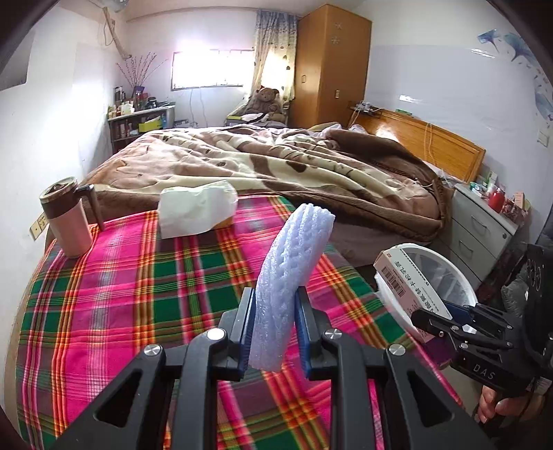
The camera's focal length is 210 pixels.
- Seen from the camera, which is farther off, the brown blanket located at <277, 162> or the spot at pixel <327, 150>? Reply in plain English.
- Checking the brown blanket located at <277, 162> against the spot at pixel <327, 150>, the farther from the camera turns out to be the spot at pixel <327, 150>.
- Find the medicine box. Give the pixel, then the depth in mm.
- <407, 284>, 170mm
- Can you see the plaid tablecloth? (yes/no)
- yes
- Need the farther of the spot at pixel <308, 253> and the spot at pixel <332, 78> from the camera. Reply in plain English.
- Of the spot at pixel <308, 253> and the spot at pixel <332, 78>, the more remote from the camera is the spot at pixel <332, 78>.
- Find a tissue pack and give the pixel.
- <197, 207>
